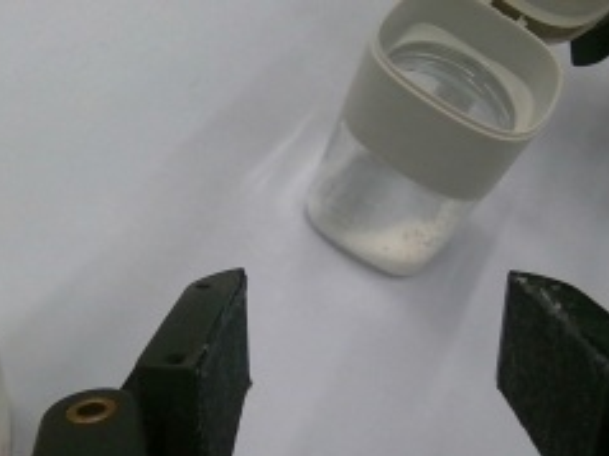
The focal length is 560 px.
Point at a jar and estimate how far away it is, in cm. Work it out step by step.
Location: (437, 141)
Edge pixels: (363, 59), (520, 149)
Span in the image = √((520 − 363)² + (149 − 59)²) = 181 px
Actual span ≈ 6.6 cm
Depth = focal length × actual span / span in the image = 560 × 6.6 / 181 = 20.4 cm
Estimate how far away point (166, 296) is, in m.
0.244
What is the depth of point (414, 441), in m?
0.244
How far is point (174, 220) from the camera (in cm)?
26.3
